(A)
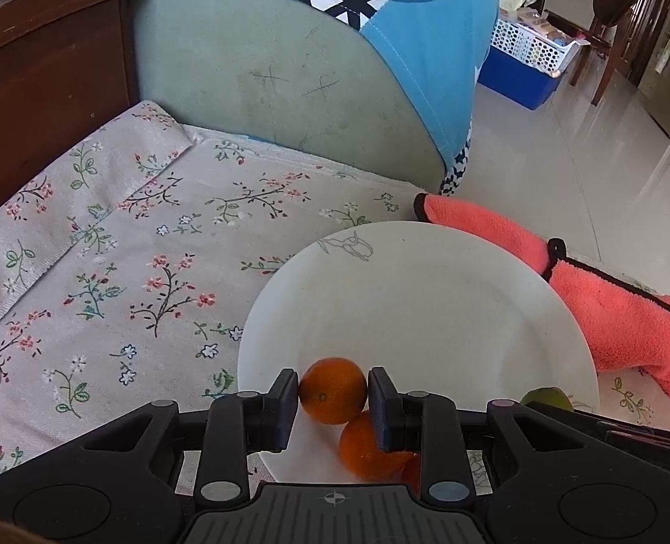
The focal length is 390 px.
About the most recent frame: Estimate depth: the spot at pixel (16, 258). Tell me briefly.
Estimated at 0.200 metres.
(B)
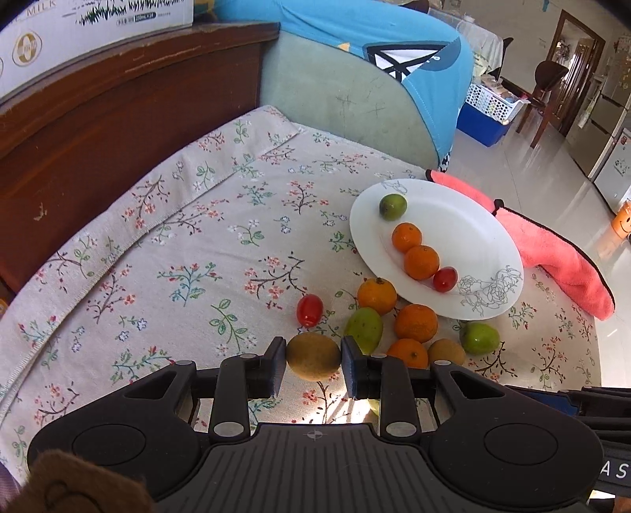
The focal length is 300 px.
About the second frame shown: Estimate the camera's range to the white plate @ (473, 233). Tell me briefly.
The depth is 0.320 metres.
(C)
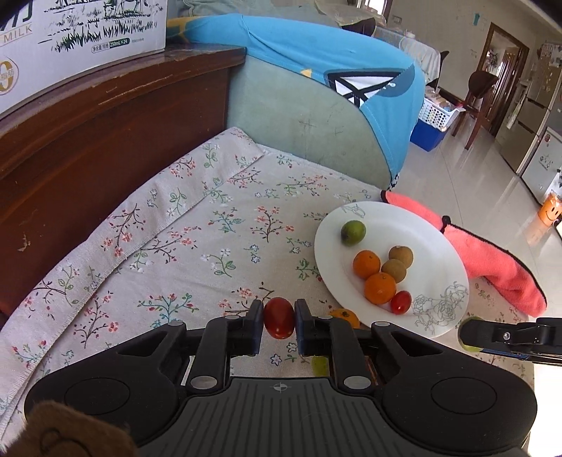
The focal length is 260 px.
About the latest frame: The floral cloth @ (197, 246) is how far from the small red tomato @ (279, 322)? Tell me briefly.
0.170 metres
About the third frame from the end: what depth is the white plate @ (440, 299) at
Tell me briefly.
It's 0.238 metres away.
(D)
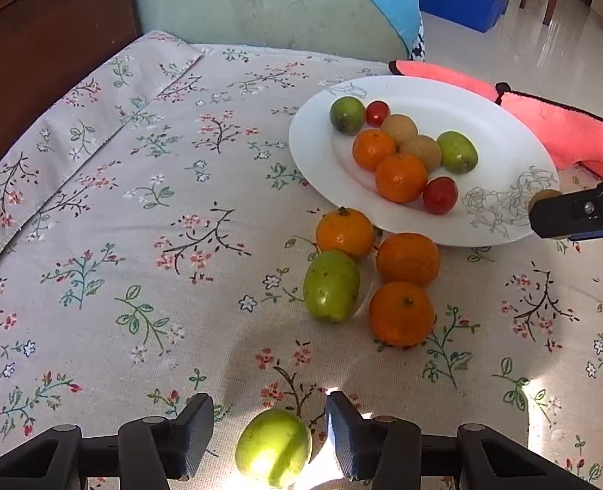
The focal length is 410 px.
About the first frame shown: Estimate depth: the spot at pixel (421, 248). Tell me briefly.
Roughly 0.256 metres.
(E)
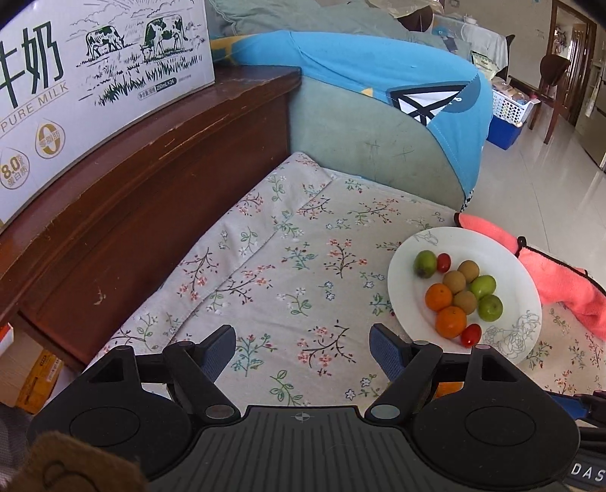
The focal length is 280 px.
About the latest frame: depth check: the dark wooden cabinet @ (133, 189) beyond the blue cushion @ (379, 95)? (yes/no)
No
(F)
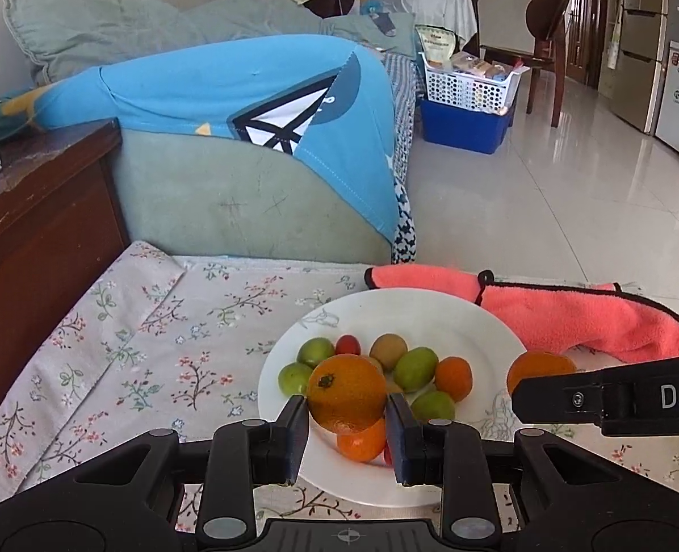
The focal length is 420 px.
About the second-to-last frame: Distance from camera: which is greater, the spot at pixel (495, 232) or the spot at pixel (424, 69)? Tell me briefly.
Looks like the spot at pixel (495, 232).
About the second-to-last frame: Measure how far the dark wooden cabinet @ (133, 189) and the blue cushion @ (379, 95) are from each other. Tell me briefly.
approx 0.341 metres
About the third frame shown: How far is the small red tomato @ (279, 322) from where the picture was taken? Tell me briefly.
Depth: 0.138 metres.
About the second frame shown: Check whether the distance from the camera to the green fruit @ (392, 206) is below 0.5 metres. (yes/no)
Yes
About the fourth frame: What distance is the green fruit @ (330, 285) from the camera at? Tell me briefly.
Approximately 0.193 metres.
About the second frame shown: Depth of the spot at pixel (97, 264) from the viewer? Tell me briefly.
The depth is 0.207 metres.
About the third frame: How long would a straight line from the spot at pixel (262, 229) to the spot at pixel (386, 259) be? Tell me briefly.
About 0.154 metres.
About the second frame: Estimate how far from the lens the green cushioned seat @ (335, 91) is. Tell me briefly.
It's roughly 0.391 metres from the lens.
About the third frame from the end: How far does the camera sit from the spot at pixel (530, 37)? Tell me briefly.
1.601 metres.
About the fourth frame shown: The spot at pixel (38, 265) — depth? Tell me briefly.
Roughly 0.227 metres from the viewpoint.
